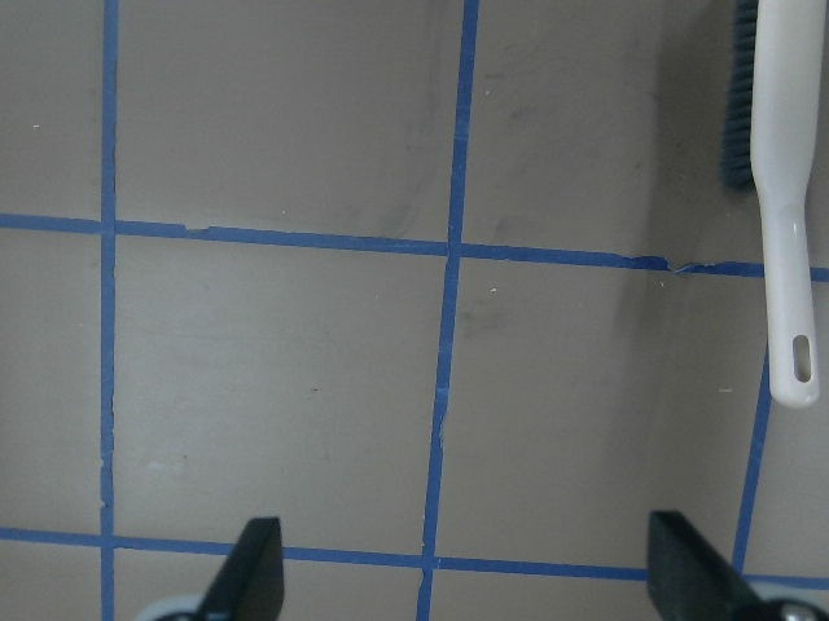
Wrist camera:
Along the approach axis, how far is the brush handle @ (790,25) ahead of the jaws?
(1) 4.6 cm
(2) 12.8 cm
(3) 21.2 cm
(4) 7.7 cm
3
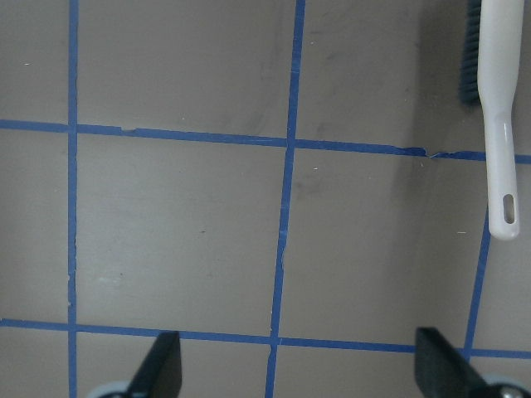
Along the approach axis, how far is the brush handle @ (502,16) ahead of the jaws?
(1) 10.6 cm
(2) 22.0 cm
(3) 5.1 cm
2
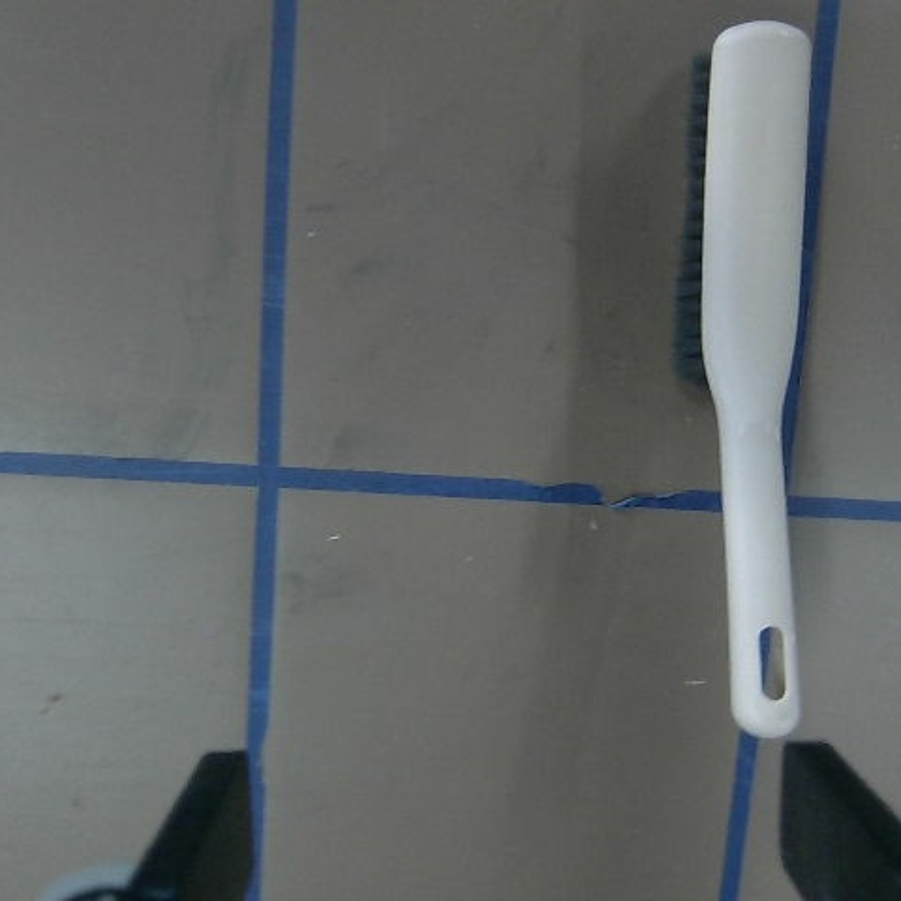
Along the approach axis, how far is the brush handle @ (763,57) ahead of the jaws?
(1) 18.9 cm
(2) 33.5 cm
1
